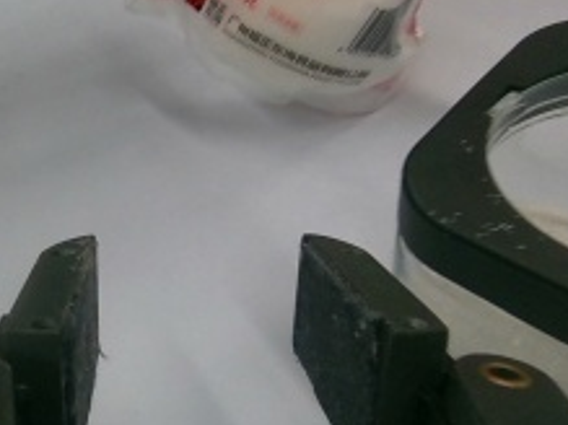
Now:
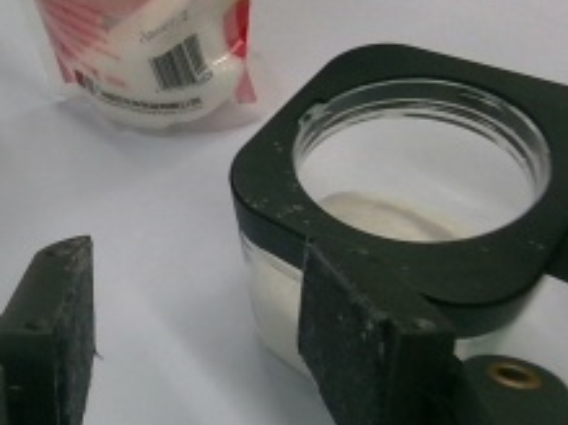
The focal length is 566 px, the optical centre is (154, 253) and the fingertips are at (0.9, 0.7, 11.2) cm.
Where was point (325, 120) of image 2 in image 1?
[520, 113]
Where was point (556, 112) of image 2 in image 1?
out of view
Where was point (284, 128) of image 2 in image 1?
[470, 121]
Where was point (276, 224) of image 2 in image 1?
[474, 246]
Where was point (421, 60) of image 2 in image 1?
out of view
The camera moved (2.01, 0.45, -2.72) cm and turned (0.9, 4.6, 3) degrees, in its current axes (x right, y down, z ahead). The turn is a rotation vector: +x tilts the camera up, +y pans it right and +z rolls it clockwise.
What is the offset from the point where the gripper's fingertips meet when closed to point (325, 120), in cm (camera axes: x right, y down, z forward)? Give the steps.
In image 1: (520, 113)
Lens distortion: small
With the camera's turn undone = (520, 113) rotated by (-0.9, -4.6, -3) degrees = (450, 112)
Disparity in x = 450 − 325 = 125 px
Pixels from centre = 450 − 154 = 296 px
Depth = (focal length × move right − pixels from centre × move ahead) / disparity = (566 × 2.01 − 296 × (-2.72)) / 125 = (1137.66 − (-805.12)) / 125 = 1942.78 / 125 = 15.5 cm
Right of the camera = (x − centre x) × depth / focal length = (325 − 154) × 15.5 / 566 = 4.7 cm
Down from the camera = (y − centre y) × depth / focal length = (120 − 253) × 15.5 / 566 = -3.6 cm
Offset = (right, down, depth) − fingertips = (4.7, -3.6, 15.5) − (0.9, 0.7, 11.2) = (3.8, -4.3, 4.3) cm
Is that point where the fingertips would close? no
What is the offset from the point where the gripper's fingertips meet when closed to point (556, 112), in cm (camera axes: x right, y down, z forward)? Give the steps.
In image 1: out of view, so can't triangulate
Depth ≈ 13.1 cm
Right of the camera = (x − centre x) × depth / focal length = (556 − 154) × 13.1 / 566 = 9.3 cm
Down from the camera = (y − centre y) × depth / focal length = (112 − 253) × 13.1 / 566 = -3.3 cm
Offset = (right, down, depth) − fingertips = (9.3, -3.3, 13.1) − (0.9, 0.7, 11.2) = (8.4, -4.0, 1.9) cm
Is that point where the fingertips would close? no
